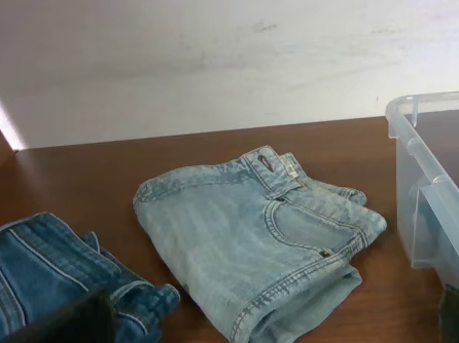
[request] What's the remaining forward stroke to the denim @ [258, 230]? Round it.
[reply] 21 cm.
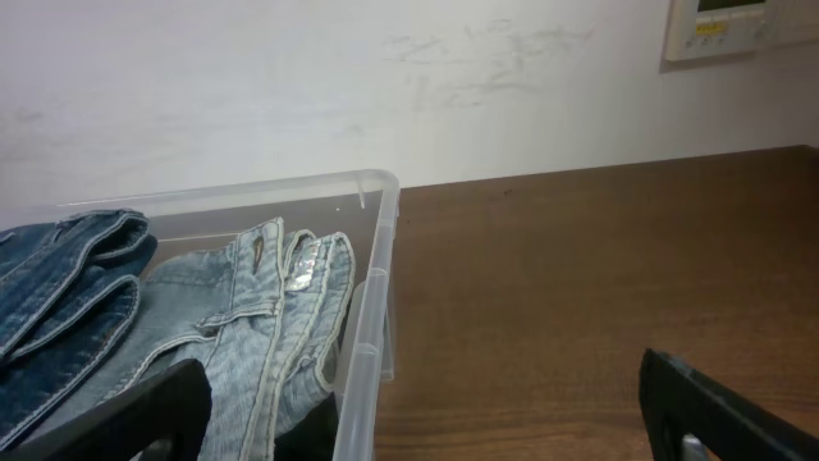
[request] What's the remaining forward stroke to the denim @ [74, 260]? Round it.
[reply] 14 cm.
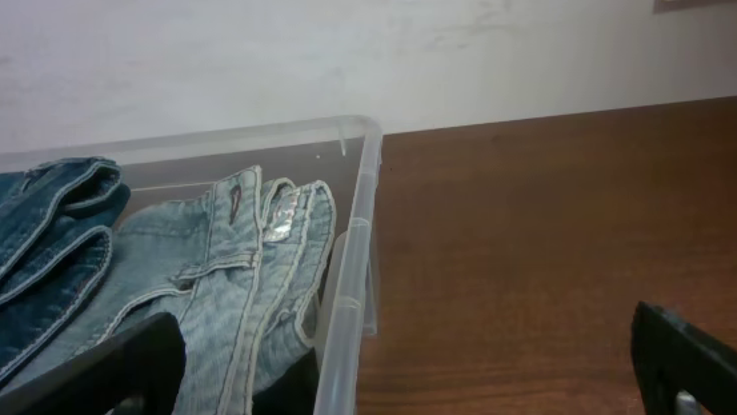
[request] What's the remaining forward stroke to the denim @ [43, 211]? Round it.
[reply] 14 cm.
